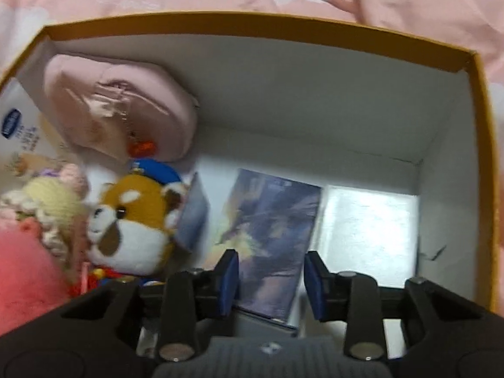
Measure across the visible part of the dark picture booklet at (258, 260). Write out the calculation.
True span ≈ 8.8 cm
Edge pixels: (244, 312), (281, 178)
Span in the image = √((281 − 244)² + (312 − 178)²) = 139 px
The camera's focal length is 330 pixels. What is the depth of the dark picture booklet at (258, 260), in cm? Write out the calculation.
Depth = focal length × true span ÷ span in the image = 330 × 8.8 ÷ 139 = 20.9 cm
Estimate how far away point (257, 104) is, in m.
0.219
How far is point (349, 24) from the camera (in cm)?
14.7
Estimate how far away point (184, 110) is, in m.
0.211
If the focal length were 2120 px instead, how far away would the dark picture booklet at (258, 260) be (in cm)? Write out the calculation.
Depth = focal length × true span ÷ span in the image = 2120 × 8.8 ÷ 139 = 134.2 cm
